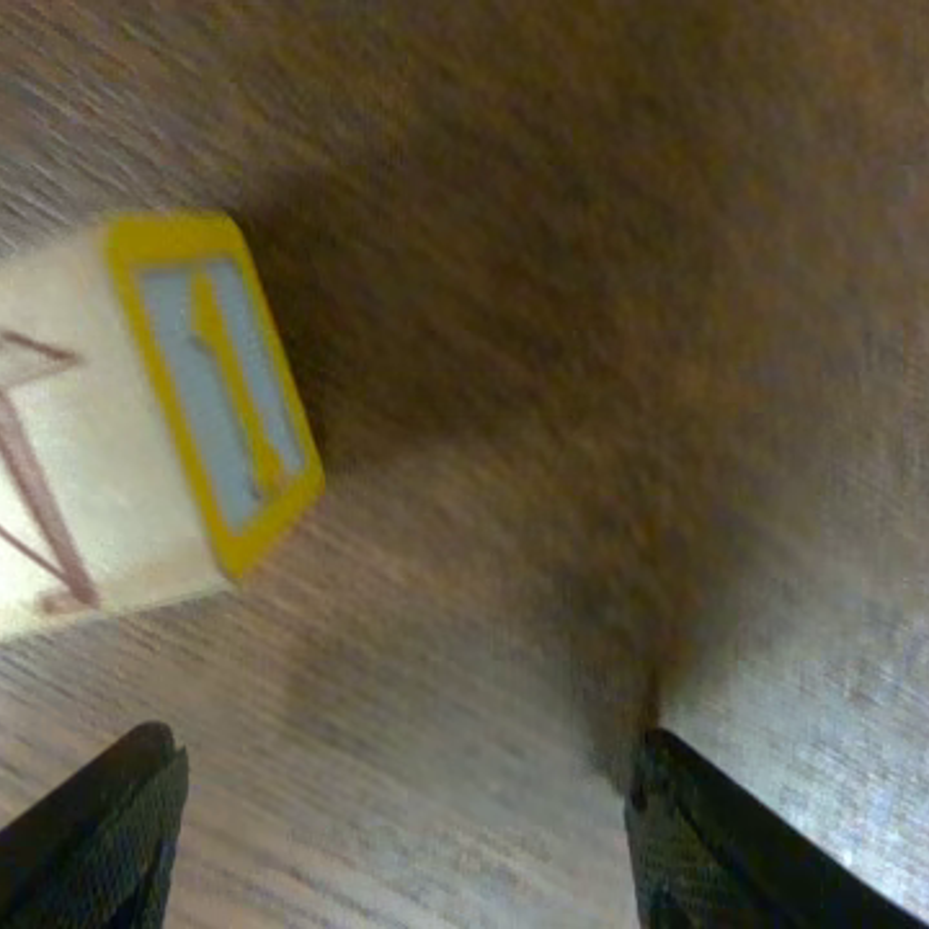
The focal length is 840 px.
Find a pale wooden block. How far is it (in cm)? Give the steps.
Location: (55, 409)
Edge pixels: (2, 263), (132, 609)
Size in pixels = sqrt((132 - 2)^2 + (609 - 263)^2) = 370 px
Actual size ≈ 2.7 cm
Distance from the camera = focal length * actual size / size in pixels = 840 * 2.7 / 370 = 6.1 cm
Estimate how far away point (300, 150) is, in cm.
8.3
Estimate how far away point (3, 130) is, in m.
0.088
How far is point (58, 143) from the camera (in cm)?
8.8
